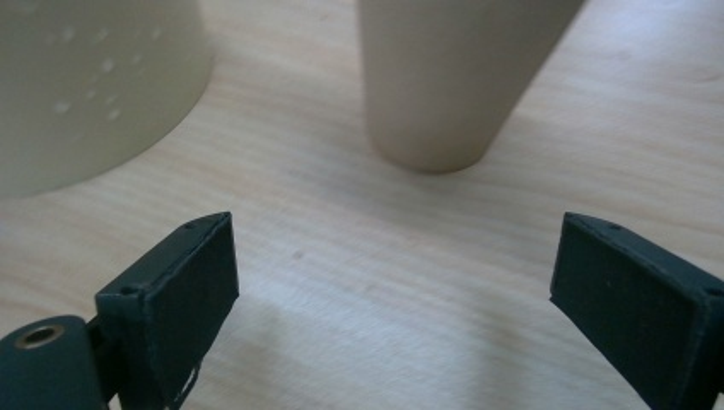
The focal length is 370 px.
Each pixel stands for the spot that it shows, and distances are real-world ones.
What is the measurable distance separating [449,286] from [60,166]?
0.142 metres

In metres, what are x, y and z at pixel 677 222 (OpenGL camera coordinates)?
(0.118, -0.006, -0.136)

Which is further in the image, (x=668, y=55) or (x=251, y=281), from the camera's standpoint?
(x=668, y=55)

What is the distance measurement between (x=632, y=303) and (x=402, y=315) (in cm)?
6.3

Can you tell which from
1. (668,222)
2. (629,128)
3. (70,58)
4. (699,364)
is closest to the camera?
(699,364)

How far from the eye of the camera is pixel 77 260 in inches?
4.88

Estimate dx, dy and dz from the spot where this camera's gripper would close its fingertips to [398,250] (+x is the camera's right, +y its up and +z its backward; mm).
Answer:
(4, -7, -16)

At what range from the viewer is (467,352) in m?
0.111

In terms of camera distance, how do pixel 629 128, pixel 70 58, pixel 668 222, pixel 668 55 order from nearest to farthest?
1. pixel 70 58
2. pixel 668 222
3. pixel 629 128
4. pixel 668 55

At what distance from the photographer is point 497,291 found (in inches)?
4.78

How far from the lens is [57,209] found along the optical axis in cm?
13.4

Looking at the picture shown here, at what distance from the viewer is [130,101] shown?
0.430ft

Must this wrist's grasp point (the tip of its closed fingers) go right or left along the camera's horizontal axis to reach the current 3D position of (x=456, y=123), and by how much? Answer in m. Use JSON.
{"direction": "right", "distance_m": 0.022}

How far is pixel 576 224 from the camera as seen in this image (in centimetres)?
8.4

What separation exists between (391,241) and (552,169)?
73 mm

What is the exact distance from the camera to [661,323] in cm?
6.3

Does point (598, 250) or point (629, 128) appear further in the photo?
point (629, 128)

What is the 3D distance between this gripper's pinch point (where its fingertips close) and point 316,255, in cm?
2.9

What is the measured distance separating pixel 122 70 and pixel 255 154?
5.2 centimetres

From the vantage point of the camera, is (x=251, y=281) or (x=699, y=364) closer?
(x=699, y=364)

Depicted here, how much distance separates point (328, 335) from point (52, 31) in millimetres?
115

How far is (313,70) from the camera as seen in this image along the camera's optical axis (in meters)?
0.175

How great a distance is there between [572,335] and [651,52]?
166mm

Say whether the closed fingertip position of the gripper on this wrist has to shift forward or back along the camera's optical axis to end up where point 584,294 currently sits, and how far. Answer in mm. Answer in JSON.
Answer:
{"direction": "back", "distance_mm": 30}

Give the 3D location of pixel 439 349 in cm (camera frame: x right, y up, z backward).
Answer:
(2.4, -4.3, -11.2)

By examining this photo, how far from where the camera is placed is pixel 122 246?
127mm

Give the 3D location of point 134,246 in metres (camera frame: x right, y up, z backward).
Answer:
(-0.078, -0.014, -0.127)
